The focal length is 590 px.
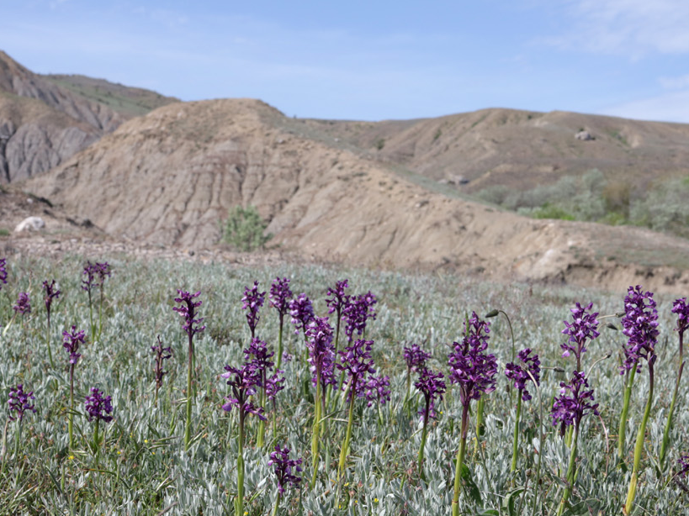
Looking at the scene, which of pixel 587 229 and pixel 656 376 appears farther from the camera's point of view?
pixel 587 229

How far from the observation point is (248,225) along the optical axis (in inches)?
1055

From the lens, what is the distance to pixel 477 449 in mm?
3130

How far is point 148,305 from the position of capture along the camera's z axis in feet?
24.2

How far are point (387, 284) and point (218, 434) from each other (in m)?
6.99

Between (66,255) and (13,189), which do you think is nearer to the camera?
(66,255)

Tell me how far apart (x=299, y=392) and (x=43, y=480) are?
1.90 meters

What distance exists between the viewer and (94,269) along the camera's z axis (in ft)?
18.8

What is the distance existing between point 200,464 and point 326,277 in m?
7.38

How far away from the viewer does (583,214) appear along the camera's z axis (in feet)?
130

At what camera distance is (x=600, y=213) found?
40.1 m

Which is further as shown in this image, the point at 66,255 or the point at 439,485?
the point at 66,255

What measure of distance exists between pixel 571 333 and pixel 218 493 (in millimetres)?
1767

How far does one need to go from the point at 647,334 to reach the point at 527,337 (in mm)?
4291

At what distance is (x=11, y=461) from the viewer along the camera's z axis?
3.16m

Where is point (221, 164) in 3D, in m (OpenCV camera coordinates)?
(-8.06, -6.17, 38.35)

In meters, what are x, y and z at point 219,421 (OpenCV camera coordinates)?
(-0.80, 1.04, 3.79)

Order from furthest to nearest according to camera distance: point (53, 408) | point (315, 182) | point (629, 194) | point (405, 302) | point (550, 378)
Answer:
point (629, 194) > point (315, 182) > point (405, 302) > point (550, 378) > point (53, 408)

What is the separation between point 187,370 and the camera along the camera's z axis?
4853 millimetres

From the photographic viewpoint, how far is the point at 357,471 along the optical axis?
3.14 m

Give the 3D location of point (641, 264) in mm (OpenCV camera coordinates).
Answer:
(9646, 183, 19581)

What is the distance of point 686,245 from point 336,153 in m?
20.3

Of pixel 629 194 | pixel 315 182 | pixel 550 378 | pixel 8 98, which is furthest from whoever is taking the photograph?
pixel 8 98
